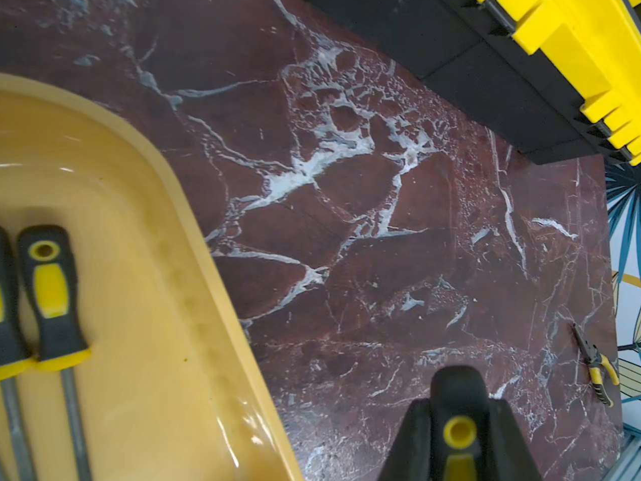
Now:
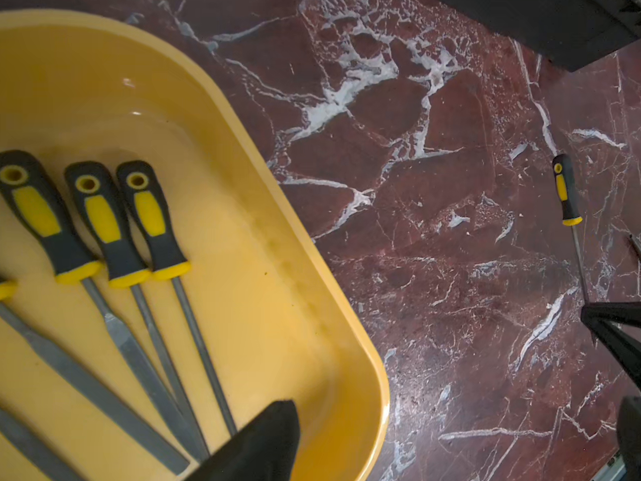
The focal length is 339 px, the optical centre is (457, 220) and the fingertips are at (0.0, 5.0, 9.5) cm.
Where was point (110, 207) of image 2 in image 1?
out of view
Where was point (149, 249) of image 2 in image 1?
[40, 333]
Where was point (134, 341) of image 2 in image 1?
out of view
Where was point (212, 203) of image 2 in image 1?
[137, 277]
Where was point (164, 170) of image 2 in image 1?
[84, 238]
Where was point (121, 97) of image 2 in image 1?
[49, 151]
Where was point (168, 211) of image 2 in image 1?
[77, 287]
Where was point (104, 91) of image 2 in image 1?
[26, 144]
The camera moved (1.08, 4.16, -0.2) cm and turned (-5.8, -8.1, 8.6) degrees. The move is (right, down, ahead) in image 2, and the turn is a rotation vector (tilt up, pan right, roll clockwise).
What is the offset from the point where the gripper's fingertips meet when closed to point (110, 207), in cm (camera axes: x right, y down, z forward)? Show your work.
Match in image 1: out of view, so can't triangulate
Depth ~ 17.1 cm
Right of the camera = (x - centre x) * depth / focal length = (110 - 457) * 17.1 / 339 = -17.5 cm
Down from the camera = (y - centre y) * depth / focal length = (207 - 220) * 17.1 / 339 = -0.7 cm
From the fingertips = (right, down, depth) - fingertips = (-17.5, -0.7, 17.1) - (0.0, 5.0, 9.5) = (-17.5, -5.7, 7.6) cm
Between the fingers? no
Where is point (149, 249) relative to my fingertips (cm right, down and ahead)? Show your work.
Match in image 1: (40, 333)
Lens distortion: small
Without the rotation = (40, 333) rotated by (5.8, 8.1, -8.6) degrees = (168, 331)
Shift in y = 331 - 249 = 82 px
Pixels from centre = 331 - 220 = 111 px
Depth = (focal length * move down - pixels from centre * move ahead) / shift = (339 * 4.16 - 111 * (-0.2)) / 82 = (1410.24 - (-22.2)) / 82 = 1432.44 / 82 = 17.5 cm
Right of the camera = (x - centre x) * depth / focal length = (149 - 457) * 17.5 / 339 = -15.9 cm
Down from the camera = (y - centre y) * depth / focal length = (249 - 220) * 17.5 / 339 = 1.5 cm
From the fingertips = (right, down, depth) - fingertips = (-15.9, 1.5, 17.5) - (0.0, 5.0, 9.5) = (-15.9, -3.5, 8.0) cm
Between the fingers? no
